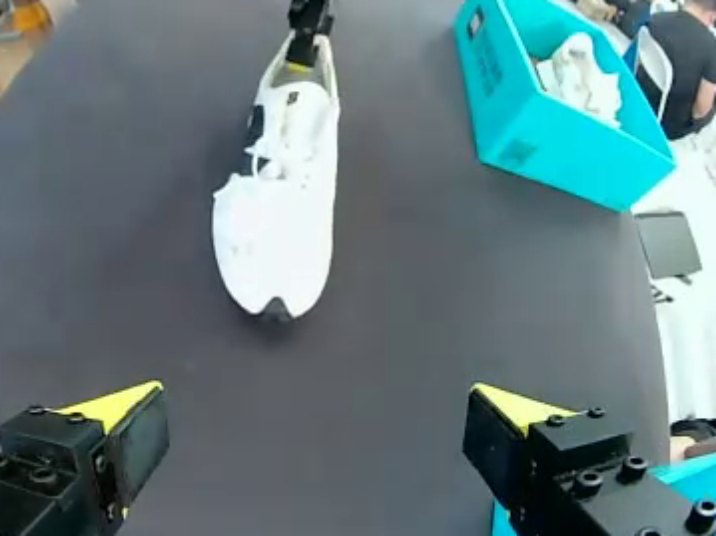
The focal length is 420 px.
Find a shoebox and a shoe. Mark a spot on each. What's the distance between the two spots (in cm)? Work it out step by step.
Shoebox: pixel (531, 136), depth ≈ 46.8 cm
Shoe: pixel (274, 208), depth ≈ 33.4 cm
Gap in the image plane ≈ 32.0 cm
Depth gap = 46.8 - 33.4 = 13.4 cm
Distance = sqrt(gap in the image plane^2 + depth gap^2) = sqrt(32.0^2 + 13.4^2) = 34.7 cm
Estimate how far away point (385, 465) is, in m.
0.323
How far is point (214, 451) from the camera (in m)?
0.301
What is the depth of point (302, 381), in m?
0.346
